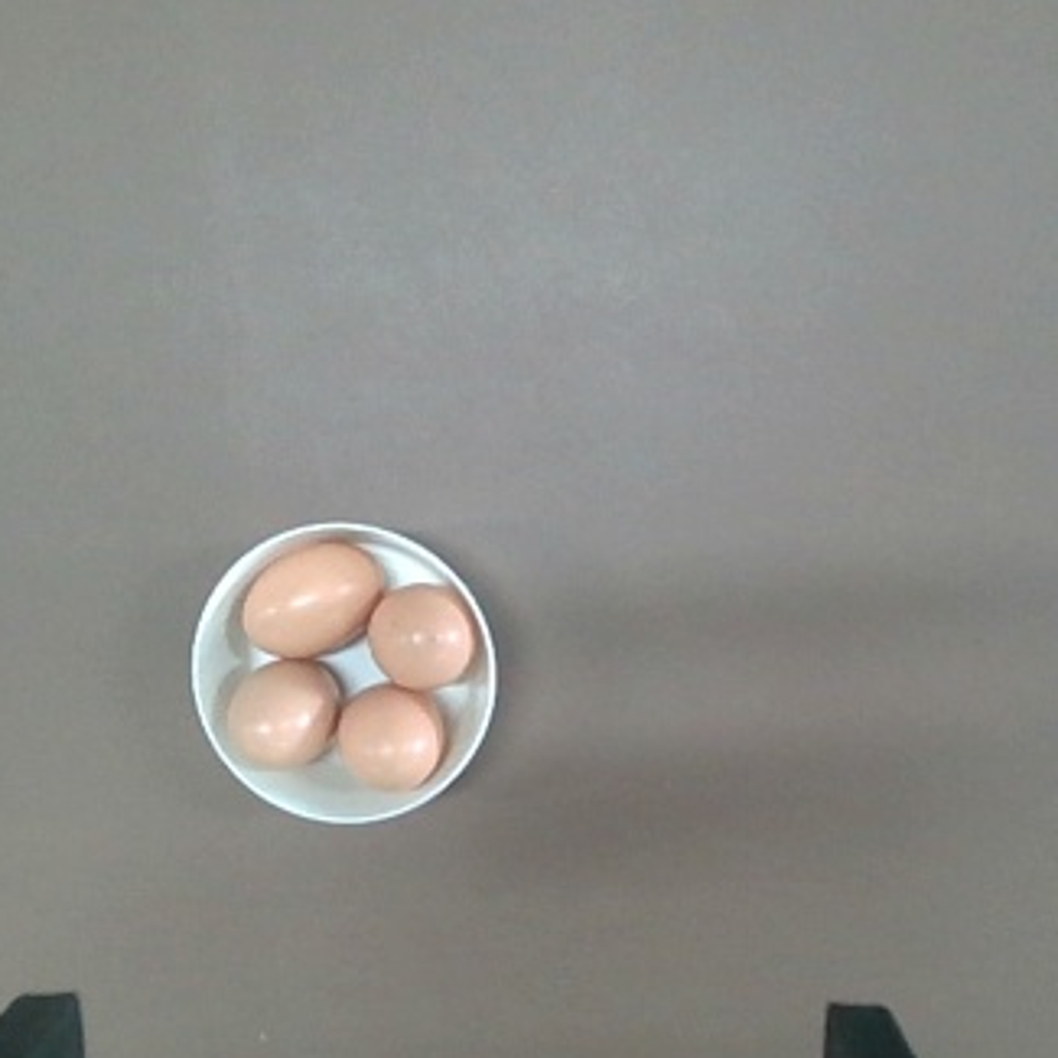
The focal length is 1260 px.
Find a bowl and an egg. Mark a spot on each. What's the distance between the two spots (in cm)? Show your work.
Bowl: pixel (327, 795), depth ≈ 50.3 cm
Egg: pixel (314, 600), depth ≈ 49.3 cm
Difference in the image plane ≈ 7.8 cm
Depth difference = 50.3 - 49.3 = 1.0 cm
Straight-line distance = sqrt(difference in the image plane^2 + depth difference^2) = sqrt(7.8^2 + 1.0^2) = 7.9 cm
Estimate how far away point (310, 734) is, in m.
0.493
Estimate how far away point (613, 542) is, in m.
0.526
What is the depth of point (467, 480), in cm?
52.5
